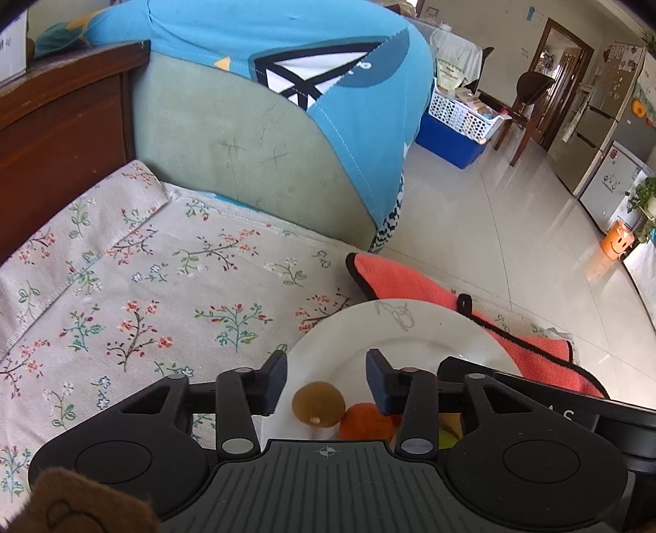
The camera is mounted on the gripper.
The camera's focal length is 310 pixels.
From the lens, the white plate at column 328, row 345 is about 8.2 inches away.
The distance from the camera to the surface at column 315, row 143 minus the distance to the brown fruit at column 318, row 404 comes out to 3.8 inches.
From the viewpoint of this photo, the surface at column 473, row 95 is 49.6 inches away.
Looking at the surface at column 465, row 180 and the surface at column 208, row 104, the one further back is the surface at column 465, row 180.
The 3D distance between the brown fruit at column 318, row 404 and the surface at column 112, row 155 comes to 13.4 inches.
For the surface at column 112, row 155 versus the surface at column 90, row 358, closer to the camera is the surface at column 90, row 358.
